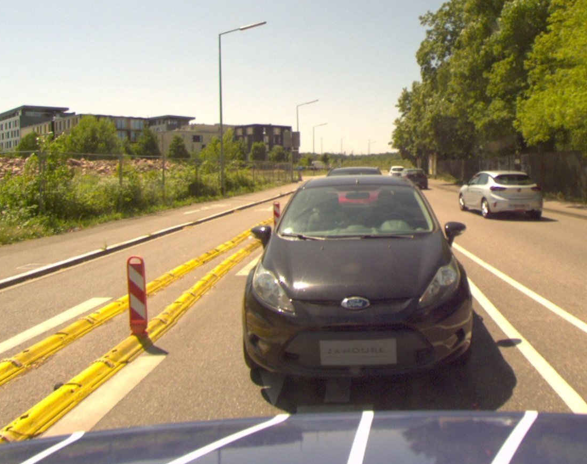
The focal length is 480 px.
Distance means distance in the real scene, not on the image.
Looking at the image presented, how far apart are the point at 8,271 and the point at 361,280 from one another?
7554mm

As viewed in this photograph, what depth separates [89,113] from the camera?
6887 cm

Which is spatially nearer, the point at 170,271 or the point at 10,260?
the point at 170,271

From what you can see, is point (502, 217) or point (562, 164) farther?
point (562, 164)

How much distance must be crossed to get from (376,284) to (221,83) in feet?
75.4

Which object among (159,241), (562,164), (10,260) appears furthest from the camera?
(562,164)

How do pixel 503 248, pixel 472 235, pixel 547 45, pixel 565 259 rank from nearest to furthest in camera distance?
pixel 565 259, pixel 503 248, pixel 472 235, pixel 547 45

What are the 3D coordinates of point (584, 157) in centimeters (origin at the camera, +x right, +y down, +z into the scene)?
(1132, -282, 1697)

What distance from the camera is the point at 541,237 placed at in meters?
10.7

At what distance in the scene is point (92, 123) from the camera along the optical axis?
68219 millimetres

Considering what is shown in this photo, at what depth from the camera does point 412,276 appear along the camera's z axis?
3.42 meters

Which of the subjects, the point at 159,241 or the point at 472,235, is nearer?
the point at 472,235

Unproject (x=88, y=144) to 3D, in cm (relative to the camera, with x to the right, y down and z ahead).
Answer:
(-2589, -1184, 6729)

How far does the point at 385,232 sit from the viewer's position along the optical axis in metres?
4.86

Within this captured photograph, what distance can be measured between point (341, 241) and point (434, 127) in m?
27.5

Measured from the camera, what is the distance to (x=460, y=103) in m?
22.6

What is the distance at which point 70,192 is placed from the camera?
13340 mm

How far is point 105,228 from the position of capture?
1450cm

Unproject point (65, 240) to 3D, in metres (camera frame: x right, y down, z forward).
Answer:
(-5.14, 0.11, 12.34)

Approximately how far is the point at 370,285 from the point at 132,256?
25.7 ft

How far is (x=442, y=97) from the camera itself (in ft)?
96.1

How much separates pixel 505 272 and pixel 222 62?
20662 mm

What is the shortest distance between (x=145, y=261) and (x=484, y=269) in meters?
6.16
